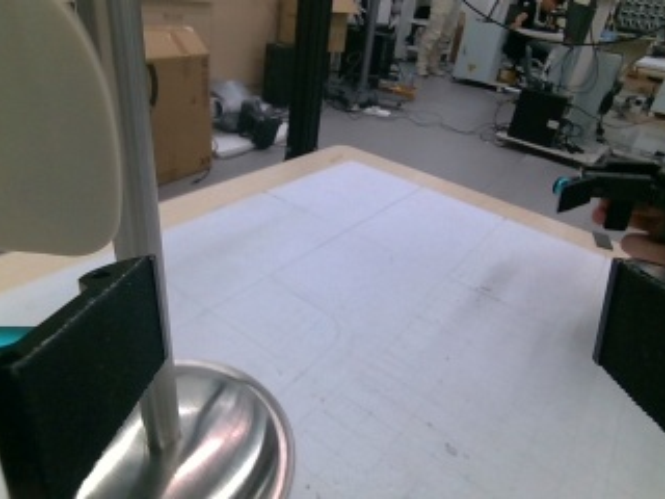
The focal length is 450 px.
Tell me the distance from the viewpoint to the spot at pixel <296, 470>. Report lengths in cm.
About 26.4 centimetres.

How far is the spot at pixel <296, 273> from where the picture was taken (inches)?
About 17.3 inches.

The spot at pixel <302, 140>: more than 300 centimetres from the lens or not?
No.

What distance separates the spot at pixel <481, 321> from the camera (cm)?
About 40.8 centimetres.

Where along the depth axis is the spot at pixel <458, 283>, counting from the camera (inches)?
About 18.0 inches.

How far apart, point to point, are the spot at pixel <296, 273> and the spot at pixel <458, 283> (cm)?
About 16.4 centimetres.

